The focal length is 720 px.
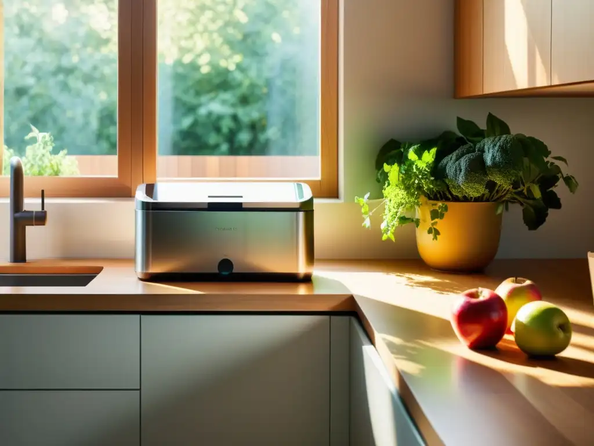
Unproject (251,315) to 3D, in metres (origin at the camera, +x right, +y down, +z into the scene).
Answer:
(-0.11, 0.22, 1.68)

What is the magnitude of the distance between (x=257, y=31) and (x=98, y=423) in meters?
1.34

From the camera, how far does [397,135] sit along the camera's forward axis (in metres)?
2.30

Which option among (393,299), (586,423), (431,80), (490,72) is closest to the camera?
(586,423)

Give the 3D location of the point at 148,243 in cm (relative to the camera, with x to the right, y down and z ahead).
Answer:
(-37, 5, 181)

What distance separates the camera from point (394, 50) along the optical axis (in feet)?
7.47

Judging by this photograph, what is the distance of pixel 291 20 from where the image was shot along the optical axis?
2.38 m

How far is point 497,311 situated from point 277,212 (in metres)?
0.73

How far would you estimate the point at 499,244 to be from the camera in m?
2.31

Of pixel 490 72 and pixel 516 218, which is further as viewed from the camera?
pixel 516 218

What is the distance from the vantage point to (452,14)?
7.48 ft

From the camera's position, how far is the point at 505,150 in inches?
69.9

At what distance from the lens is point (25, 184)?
2.35 metres

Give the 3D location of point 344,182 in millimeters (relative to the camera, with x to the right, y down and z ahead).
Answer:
(149, -129, 2283)

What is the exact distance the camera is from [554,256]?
7.69ft

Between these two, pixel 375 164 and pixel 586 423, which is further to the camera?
pixel 375 164

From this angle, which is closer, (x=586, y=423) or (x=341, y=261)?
(x=586, y=423)

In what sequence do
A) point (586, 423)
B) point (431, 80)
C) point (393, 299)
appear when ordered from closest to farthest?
point (586, 423) → point (393, 299) → point (431, 80)

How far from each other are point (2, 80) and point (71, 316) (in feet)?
3.55

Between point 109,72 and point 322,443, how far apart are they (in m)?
1.39

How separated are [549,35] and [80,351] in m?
1.25

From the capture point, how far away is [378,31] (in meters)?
2.26

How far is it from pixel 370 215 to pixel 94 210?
2.84ft
